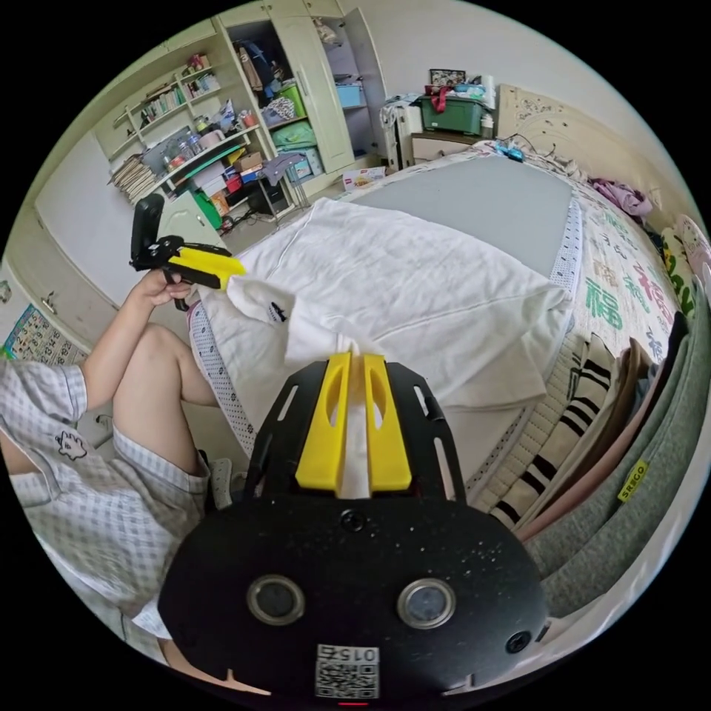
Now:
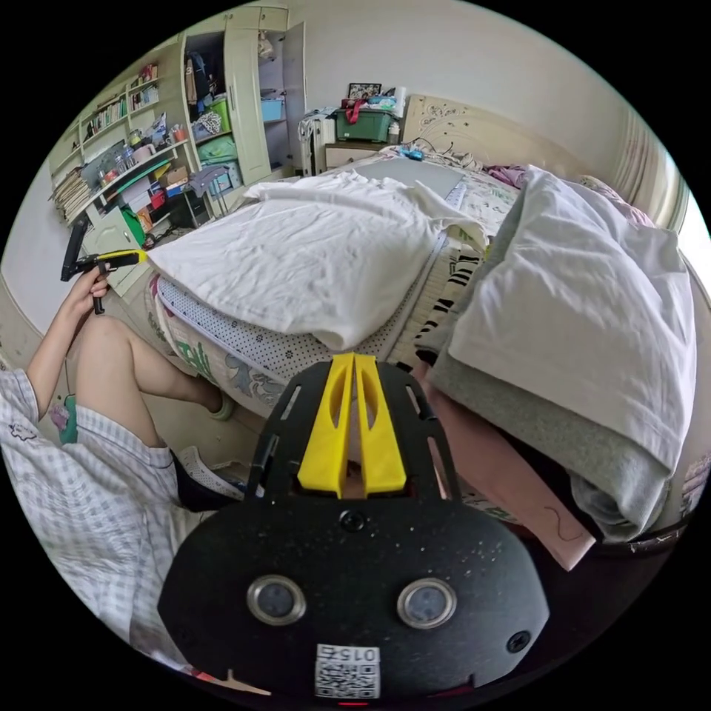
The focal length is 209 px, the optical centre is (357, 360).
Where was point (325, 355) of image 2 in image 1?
hidden
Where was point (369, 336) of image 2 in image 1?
hidden
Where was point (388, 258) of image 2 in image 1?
[483, 375]
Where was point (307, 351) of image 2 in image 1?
hidden
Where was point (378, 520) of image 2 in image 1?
on the gripper
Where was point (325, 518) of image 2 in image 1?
on the gripper
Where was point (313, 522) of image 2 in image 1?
on the gripper
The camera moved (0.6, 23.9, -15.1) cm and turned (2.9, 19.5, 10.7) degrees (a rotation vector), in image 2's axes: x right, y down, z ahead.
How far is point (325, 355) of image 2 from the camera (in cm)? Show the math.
In image 1: hidden, so can't triangulate
Depth ≈ 34.1 cm
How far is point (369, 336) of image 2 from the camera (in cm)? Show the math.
In image 1: hidden, so can't triangulate
Depth ≈ 36.9 cm
